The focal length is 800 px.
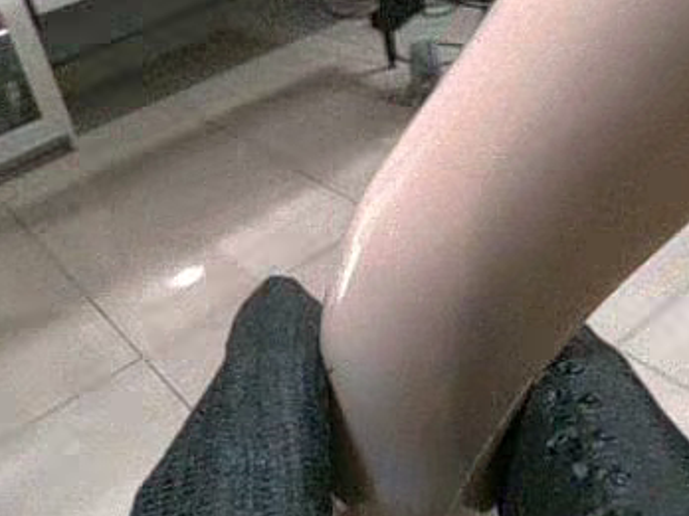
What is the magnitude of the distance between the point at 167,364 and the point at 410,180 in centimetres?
123.3

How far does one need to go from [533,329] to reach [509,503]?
0.076 ft

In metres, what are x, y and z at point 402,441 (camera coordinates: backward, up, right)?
(-0.075, -0.017, 0.005)

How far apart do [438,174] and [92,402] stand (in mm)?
1236

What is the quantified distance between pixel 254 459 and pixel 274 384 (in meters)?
0.012

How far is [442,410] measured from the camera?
7.2 cm

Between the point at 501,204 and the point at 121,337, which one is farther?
the point at 121,337

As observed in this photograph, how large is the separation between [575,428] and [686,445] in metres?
0.011

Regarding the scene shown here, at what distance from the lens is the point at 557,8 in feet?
0.199

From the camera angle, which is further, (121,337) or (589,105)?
(121,337)

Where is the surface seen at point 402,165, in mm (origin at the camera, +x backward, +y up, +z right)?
(-74, 9, 5)

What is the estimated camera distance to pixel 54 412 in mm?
1215

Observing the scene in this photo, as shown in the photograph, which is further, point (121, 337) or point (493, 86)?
point (121, 337)

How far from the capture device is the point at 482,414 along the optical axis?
73 mm

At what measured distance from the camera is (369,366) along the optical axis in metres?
0.074

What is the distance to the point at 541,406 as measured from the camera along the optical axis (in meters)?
0.073

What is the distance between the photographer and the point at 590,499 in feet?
0.206

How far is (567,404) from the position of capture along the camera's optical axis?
71 mm

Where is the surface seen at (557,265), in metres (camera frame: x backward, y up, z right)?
(-0.063, -0.001, 0.017)

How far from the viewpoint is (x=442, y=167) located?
0.066 m

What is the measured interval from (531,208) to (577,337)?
23 millimetres
